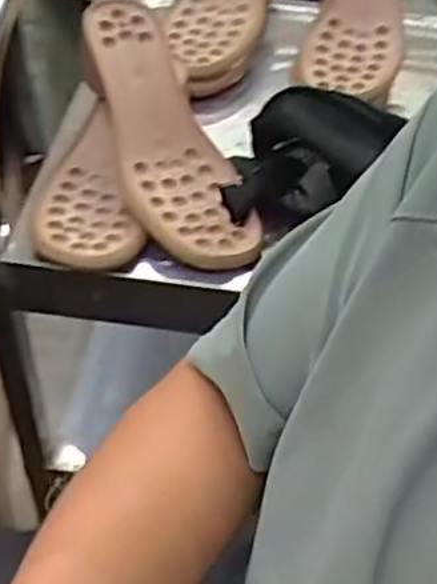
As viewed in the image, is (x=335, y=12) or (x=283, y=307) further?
(x=335, y=12)

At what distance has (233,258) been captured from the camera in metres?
0.601

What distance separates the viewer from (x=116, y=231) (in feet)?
2.014

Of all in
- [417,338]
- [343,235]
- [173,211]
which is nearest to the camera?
[417,338]

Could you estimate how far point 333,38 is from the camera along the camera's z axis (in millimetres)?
795

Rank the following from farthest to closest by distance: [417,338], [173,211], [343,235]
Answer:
[173,211] > [343,235] > [417,338]

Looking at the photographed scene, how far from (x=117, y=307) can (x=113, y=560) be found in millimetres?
330

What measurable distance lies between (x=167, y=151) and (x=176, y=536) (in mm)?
368

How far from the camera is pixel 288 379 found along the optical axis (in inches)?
14.29

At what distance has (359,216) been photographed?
343 millimetres

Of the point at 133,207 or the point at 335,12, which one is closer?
the point at 133,207

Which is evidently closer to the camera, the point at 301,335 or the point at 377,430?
the point at 377,430

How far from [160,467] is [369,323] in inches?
4.56

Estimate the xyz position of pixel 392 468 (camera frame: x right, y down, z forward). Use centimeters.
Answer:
(6.3, 6.4, 28.9)

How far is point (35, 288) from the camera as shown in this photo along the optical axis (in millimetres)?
615

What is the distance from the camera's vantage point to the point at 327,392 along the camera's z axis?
0.334m

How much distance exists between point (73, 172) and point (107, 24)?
4.73 inches

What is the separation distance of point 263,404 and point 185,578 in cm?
8.6

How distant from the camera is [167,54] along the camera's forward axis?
684 mm

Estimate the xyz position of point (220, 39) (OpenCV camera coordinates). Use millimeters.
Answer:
(2, -236, 788)

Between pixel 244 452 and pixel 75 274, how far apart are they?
0.813ft

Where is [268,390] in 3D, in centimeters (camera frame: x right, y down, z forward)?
(2.3, 4.5, 37.3)

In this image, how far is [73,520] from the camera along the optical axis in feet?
1.061
